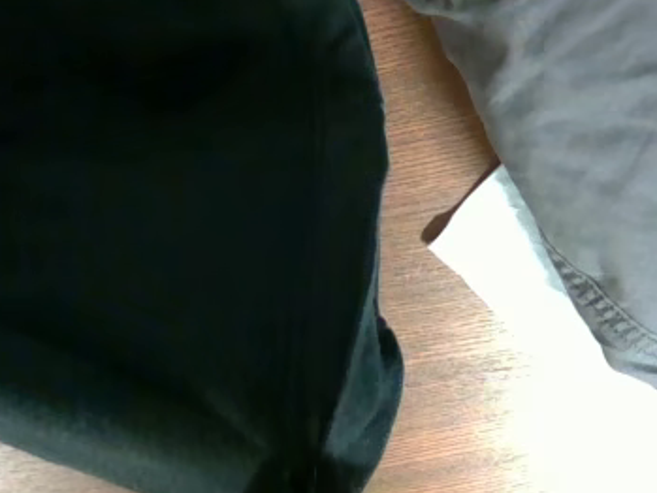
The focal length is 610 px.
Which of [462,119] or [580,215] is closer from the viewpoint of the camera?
[580,215]

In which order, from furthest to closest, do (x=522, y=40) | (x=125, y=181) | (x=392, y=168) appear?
(x=392, y=168), (x=125, y=181), (x=522, y=40)

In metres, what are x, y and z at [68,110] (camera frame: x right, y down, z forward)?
(-0.111, -0.058, 0.256)

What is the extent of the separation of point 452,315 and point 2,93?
0.742 ft

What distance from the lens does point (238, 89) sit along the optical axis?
24.8 cm

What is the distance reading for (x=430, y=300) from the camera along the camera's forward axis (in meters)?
0.295

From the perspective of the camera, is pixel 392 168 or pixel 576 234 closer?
pixel 576 234

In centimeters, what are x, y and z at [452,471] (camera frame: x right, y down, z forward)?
(6.6, 12.1, 32.6)

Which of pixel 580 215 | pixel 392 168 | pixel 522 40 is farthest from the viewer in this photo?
pixel 392 168

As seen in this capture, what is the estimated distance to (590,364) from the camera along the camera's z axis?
30.6 cm

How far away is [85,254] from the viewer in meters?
0.256

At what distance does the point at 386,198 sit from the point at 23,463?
0.244m

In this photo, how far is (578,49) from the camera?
0.211 meters

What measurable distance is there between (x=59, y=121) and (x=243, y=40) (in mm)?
87

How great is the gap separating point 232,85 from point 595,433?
9.87 inches

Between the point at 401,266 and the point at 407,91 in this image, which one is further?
the point at 401,266

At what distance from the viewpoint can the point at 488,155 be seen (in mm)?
275

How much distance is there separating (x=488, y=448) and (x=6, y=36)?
30.1cm

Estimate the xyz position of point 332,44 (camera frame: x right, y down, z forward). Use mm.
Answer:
(1, -78, 238)

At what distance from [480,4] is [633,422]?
230 millimetres

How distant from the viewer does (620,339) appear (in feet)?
0.845

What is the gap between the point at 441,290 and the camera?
0.294 m

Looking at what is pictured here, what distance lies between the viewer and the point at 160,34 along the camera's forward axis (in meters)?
0.248
